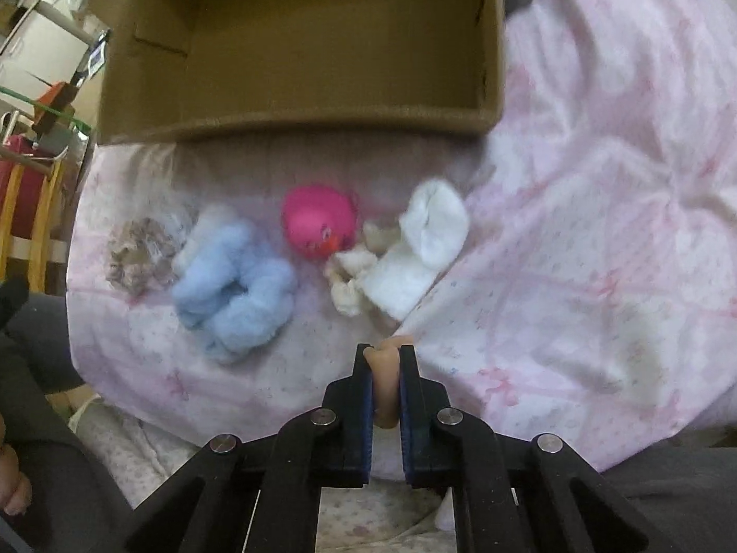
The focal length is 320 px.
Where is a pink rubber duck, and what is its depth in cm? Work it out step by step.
Location: (317, 221)
Edge pixels: (315, 184), (324, 261)
Apparent span = sqrt((324 - 315)^2 + (261 - 184)^2) = 78 px
Actual span: about 5.3 cm
Distance from the camera = focal length * actual span / apparent span = 320 * 5.3 / 78 = 21.7 cm
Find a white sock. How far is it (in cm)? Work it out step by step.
Location: (430, 234)
Edge pixels: (417, 257), (454, 188)
Apparent span = sqrt((454 - 417)^2 + (257 - 188)^2) = 78 px
Actual span: about 4.9 cm
Distance from the camera = focal length * actual span / apparent span = 320 * 4.9 / 78 = 20.1 cm
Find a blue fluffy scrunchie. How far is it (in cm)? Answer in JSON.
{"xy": [233, 278], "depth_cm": 20.4}
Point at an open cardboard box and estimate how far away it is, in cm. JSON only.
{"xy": [304, 117], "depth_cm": 17.2}
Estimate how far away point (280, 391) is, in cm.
22.0
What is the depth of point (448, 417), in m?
0.076
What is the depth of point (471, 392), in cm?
18.7
